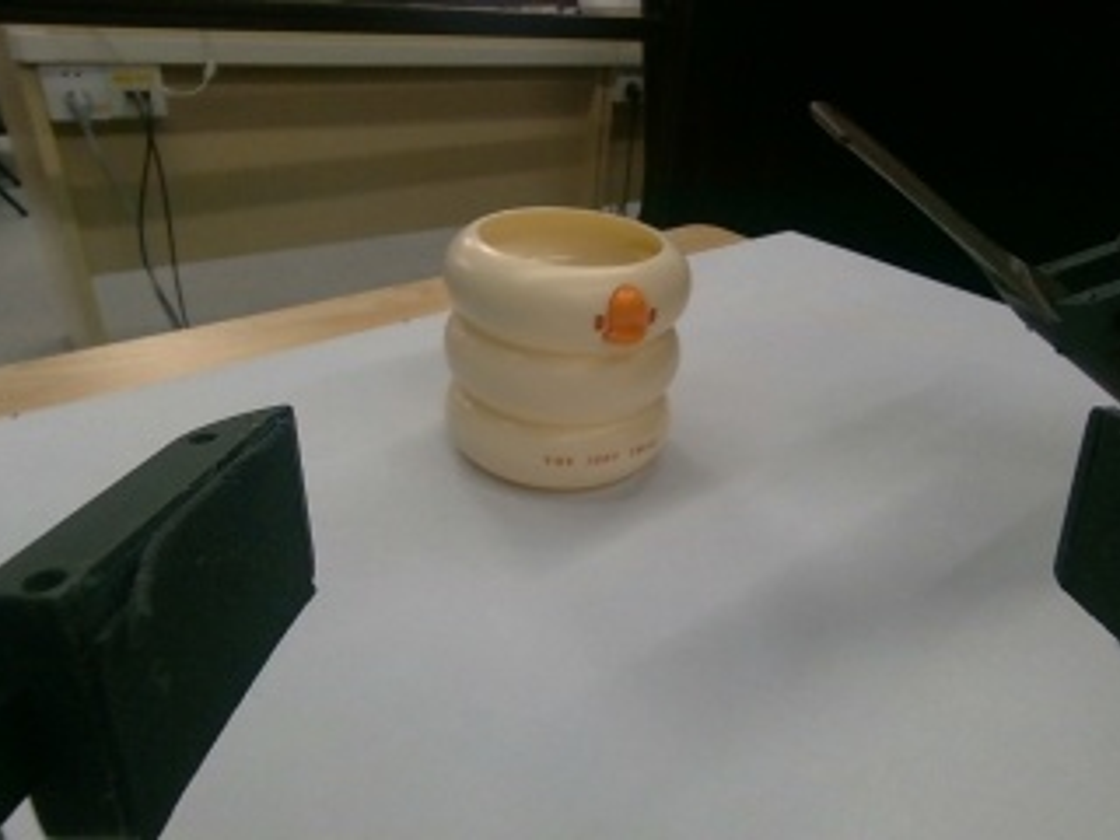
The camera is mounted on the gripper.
Query: Looking at the cream holder at (561, 274), how wide is it?
Result: 9.7 cm
Query: Let me know the depth of the cream holder at (561, 274).
Result: 28.1 cm
